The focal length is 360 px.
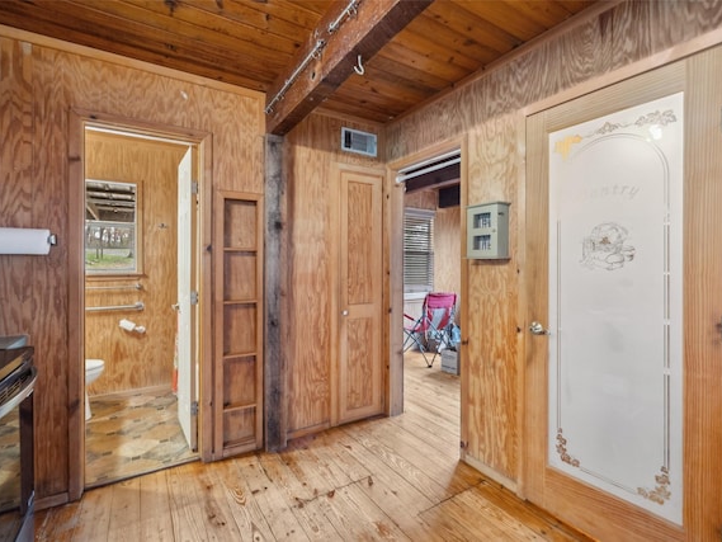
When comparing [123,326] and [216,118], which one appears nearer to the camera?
[216,118]

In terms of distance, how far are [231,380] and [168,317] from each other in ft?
5.27

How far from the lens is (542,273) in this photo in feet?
6.45

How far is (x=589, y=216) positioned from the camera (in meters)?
1.77

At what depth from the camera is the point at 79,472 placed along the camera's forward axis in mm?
2004

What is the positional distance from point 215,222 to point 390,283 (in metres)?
1.52

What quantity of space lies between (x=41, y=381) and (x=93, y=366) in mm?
1030

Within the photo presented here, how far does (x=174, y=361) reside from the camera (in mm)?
3637

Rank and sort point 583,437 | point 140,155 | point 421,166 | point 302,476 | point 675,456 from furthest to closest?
point 140,155, point 421,166, point 302,476, point 583,437, point 675,456

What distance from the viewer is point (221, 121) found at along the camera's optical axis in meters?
2.43

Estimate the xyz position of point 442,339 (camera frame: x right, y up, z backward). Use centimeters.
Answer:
(110, -93, -484)

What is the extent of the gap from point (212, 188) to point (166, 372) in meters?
2.29

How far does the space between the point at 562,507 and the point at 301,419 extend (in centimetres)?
179

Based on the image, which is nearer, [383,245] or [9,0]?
[9,0]

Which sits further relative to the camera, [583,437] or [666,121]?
[583,437]

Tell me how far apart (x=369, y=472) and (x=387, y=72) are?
2593 mm

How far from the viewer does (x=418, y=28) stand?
74.5 inches

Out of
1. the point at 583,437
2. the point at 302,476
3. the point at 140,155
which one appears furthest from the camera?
the point at 140,155

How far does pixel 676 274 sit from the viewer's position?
4.87ft

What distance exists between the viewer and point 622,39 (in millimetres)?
1647

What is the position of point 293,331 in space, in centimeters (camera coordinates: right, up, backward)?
(-52, -47, -276)

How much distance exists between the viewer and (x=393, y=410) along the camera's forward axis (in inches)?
124

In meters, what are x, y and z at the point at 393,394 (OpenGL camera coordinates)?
(0.29, -1.09, -3.16)
